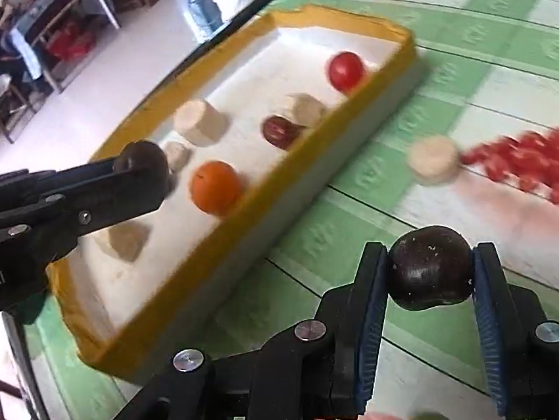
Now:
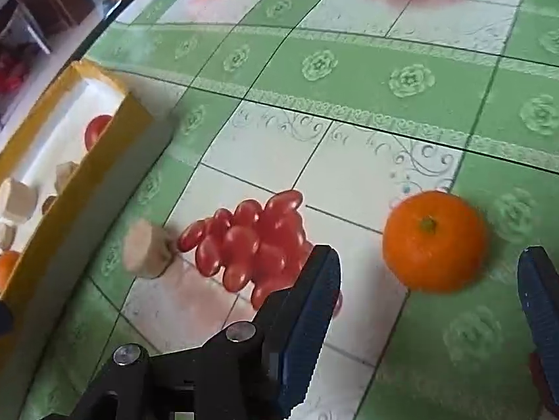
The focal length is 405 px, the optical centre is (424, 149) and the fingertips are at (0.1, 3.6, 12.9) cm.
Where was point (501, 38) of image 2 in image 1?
out of view
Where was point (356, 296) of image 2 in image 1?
out of view
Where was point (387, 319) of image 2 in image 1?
out of view
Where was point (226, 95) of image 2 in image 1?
[474, 58]
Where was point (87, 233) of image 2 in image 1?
[344, 149]
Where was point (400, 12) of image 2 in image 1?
out of view
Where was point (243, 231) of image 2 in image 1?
[529, 151]
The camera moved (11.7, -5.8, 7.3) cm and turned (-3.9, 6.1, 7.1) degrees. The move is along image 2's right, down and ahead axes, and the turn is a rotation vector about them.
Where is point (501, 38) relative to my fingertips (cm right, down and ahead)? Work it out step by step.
Same point in image 1: out of view, so can't triangulate
Estimated depth ≈ 21.0 cm
Right of the camera ≈ 4.2 cm
Down from the camera ≈ -6.0 cm
Offset = (right, down, depth) - fingertips = (4.2, -6.0, 21.0) - (0.1, 3.6, 12.9) = (4.1, -9.6, 8.1) cm
Between the fingers? no
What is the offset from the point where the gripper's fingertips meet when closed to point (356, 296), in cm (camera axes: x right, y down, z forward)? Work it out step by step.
Same point in image 1: out of view, so can't triangulate
Estimated depth ≈ 14.3 cm
Right of the camera ≈ -2.5 cm
Down from the camera ≈ 5.5 cm
Offset = (right, down, depth) - fingertips = (-2.5, 5.5, 14.3) - (0.1, 3.6, 12.9) = (-2.6, 1.9, 1.4) cm
Between the fingers? no
